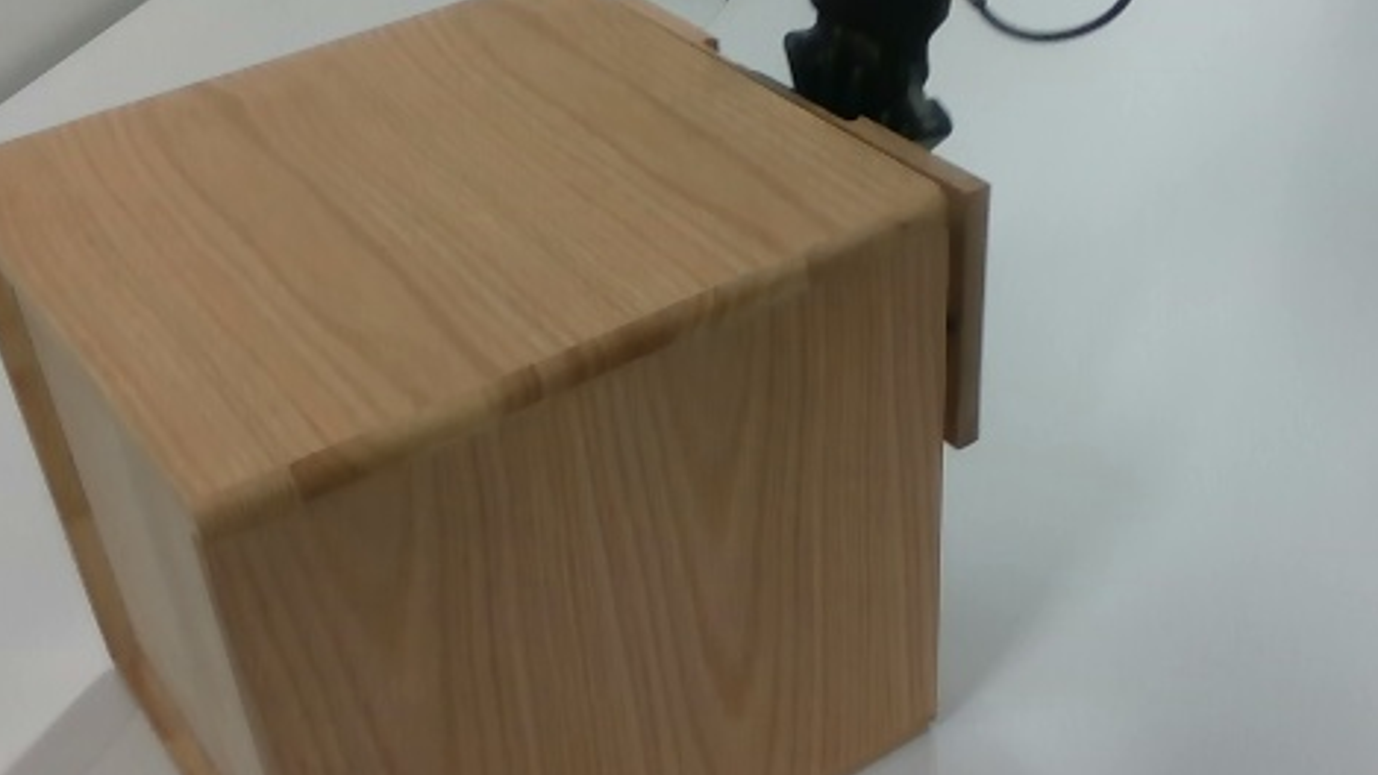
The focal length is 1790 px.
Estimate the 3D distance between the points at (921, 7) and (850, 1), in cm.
3.6
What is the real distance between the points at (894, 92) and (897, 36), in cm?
3.2
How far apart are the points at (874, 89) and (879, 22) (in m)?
0.046
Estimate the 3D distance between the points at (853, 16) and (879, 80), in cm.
4.2
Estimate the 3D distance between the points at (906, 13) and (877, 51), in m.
0.034
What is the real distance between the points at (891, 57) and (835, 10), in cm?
3.8
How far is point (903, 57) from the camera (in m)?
0.917
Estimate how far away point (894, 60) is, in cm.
91.9
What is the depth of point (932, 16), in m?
0.912
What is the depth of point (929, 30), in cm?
91.6
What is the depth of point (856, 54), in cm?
94.7
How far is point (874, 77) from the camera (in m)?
0.938
